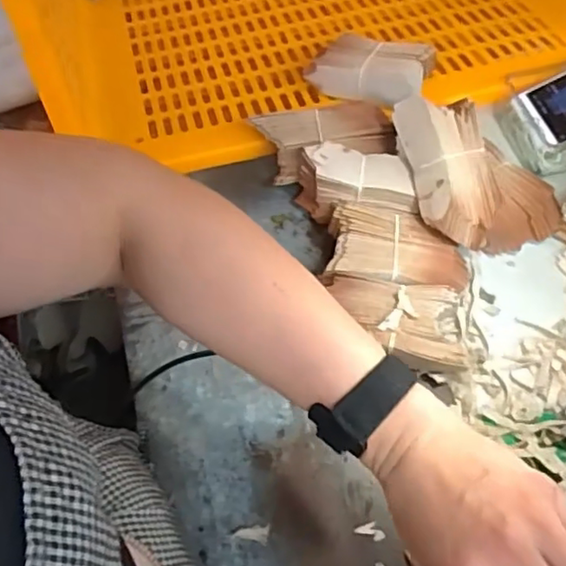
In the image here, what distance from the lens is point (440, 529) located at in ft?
0.927

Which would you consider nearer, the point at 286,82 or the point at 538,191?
the point at 538,191

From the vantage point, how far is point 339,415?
0.315 metres

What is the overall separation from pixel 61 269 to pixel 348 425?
164 mm

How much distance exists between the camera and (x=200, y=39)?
0.750m

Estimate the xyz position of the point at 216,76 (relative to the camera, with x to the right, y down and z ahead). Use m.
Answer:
(-0.075, -0.232, 0.694)

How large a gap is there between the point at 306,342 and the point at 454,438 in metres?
0.088

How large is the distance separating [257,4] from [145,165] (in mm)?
535

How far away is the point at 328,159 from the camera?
53.9cm

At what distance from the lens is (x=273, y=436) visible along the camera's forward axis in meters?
0.494

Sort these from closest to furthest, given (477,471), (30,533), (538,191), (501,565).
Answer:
(30,533), (501,565), (477,471), (538,191)

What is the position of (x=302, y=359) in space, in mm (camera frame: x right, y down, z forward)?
(10, 40, 324)

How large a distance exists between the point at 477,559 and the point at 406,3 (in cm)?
67.0

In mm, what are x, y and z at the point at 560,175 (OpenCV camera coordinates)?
(274, -106, 611)

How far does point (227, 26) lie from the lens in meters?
0.763

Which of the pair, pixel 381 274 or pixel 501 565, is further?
pixel 381 274

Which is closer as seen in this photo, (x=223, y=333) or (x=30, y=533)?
(x=30, y=533)

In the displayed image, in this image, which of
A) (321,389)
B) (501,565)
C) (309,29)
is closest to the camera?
(501,565)

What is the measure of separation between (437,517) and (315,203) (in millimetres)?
331

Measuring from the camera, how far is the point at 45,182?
29.8 centimetres

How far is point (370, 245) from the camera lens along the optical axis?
1.729 ft

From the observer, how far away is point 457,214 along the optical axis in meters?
0.502

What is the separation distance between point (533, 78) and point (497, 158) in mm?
114
